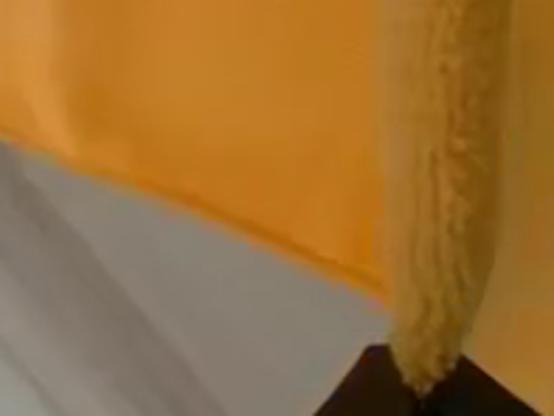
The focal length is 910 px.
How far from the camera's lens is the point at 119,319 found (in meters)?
0.278

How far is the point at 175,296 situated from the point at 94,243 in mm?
29

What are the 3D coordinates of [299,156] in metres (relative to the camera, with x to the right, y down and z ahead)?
(0.006, -0.014, 0.242)

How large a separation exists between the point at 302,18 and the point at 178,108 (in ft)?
0.141

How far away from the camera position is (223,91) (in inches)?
9.59

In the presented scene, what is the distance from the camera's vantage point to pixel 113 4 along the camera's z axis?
24.6 centimetres

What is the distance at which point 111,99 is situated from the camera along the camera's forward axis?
254 millimetres

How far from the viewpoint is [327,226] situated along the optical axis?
0.803 feet

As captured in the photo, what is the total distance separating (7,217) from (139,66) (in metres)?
0.068

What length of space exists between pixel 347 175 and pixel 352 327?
4.6cm

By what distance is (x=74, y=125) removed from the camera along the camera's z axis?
259 mm

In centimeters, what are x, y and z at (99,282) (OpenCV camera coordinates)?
(-5.3, 2.2, 27.7)

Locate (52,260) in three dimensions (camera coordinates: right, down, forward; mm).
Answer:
(-67, 16, 279)

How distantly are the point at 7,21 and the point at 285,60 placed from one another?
8.0cm

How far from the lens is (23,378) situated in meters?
0.294

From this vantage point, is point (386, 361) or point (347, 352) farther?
point (347, 352)

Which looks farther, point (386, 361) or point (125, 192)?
point (125, 192)

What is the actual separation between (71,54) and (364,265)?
0.098 metres

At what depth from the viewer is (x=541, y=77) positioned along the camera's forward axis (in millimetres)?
216

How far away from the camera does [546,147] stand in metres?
0.220
